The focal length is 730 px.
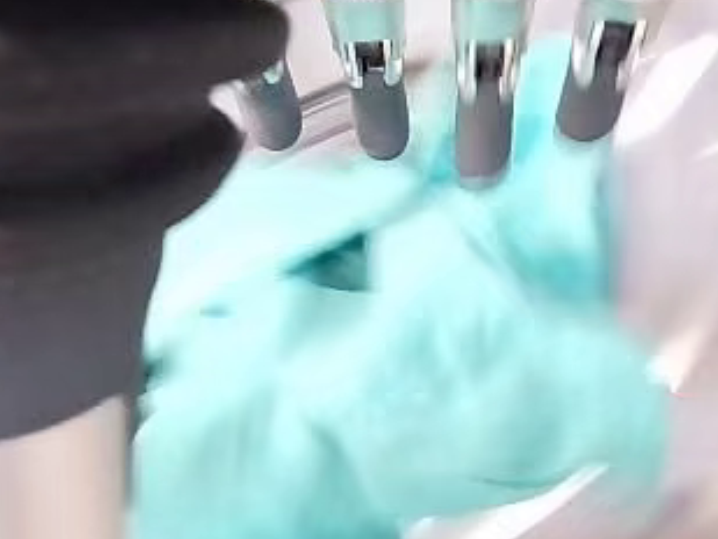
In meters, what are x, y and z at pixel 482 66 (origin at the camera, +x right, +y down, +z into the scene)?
(0.023, -0.038, 0.138)

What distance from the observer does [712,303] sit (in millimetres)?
417

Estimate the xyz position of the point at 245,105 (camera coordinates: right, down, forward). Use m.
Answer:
(-0.024, -0.035, 0.162)

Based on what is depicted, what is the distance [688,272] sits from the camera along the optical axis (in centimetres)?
39.3

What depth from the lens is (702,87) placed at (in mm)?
325

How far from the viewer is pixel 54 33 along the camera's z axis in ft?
0.169

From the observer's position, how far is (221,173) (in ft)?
0.235

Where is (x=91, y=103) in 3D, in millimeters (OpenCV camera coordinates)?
(-19, -12, 55)

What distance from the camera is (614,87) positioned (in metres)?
0.151

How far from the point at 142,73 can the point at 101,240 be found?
0.046 feet

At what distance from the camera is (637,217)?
359 millimetres

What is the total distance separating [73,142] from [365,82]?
3.97 inches

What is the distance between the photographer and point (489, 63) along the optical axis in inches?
5.39

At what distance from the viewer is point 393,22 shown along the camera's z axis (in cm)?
13.9
